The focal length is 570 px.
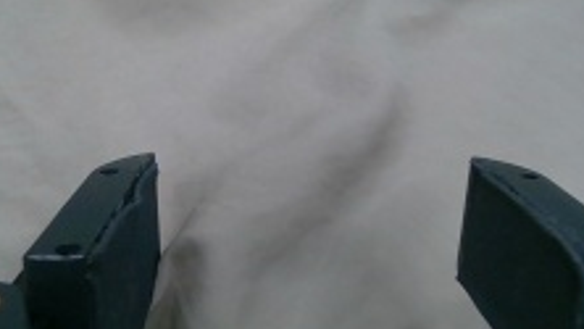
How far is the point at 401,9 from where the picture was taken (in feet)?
0.569

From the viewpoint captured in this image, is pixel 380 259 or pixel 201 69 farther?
pixel 201 69

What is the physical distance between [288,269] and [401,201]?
0.106 ft

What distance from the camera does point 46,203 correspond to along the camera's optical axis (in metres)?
0.116

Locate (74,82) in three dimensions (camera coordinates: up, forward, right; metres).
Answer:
(0.022, 0.149, -0.058)

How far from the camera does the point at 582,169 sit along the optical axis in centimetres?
14.8

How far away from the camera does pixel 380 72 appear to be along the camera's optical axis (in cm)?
15.6

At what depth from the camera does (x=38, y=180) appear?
121 mm

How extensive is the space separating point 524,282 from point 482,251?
0.037 ft

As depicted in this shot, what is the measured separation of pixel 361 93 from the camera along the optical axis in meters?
0.150

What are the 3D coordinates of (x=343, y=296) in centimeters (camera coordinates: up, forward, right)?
(-2.5, 11.1, 1.0)

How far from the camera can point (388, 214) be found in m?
0.126

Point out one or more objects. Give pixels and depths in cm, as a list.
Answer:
- trousers [330,19]: 16.8 cm

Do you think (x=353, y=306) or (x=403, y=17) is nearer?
(x=353, y=306)

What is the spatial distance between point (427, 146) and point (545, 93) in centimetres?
4.7

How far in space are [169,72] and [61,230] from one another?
0.088 metres

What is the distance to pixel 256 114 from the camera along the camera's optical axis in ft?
0.463

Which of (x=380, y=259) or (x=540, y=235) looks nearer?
(x=540, y=235)
